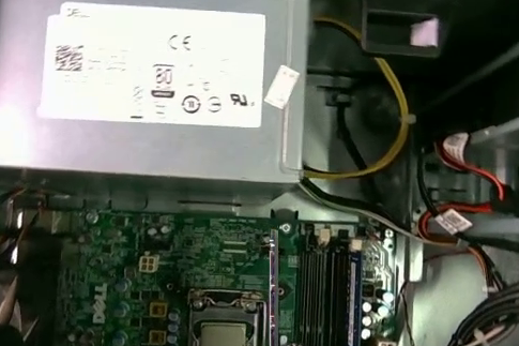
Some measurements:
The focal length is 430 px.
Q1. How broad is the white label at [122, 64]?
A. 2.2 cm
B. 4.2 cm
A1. B

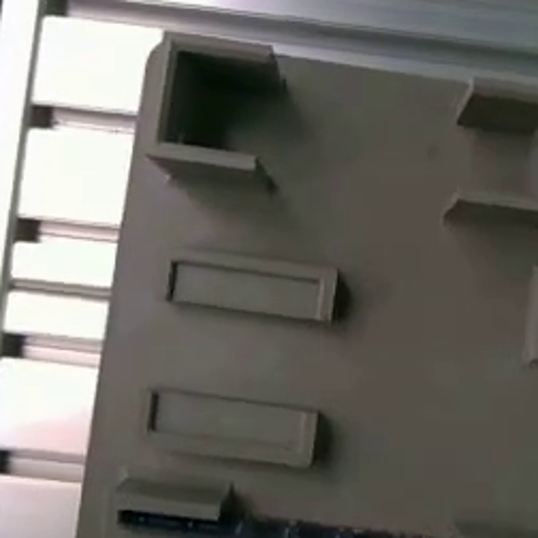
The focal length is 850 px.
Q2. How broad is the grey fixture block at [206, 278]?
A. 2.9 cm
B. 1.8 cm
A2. B

